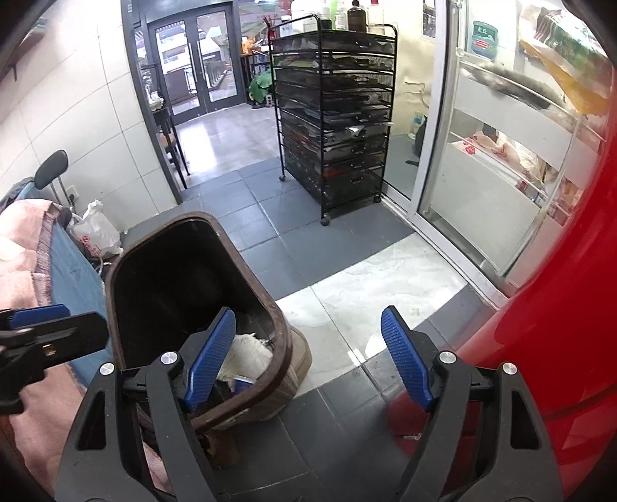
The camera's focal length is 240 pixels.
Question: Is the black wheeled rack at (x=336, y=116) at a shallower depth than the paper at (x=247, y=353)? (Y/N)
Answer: N.

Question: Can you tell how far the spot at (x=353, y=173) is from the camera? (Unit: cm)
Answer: 97

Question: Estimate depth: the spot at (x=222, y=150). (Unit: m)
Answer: 2.12

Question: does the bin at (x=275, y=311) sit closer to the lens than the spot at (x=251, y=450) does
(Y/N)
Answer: Y.

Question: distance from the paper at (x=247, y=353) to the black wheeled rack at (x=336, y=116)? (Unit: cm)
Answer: 78

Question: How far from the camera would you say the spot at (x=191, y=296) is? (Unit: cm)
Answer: 44

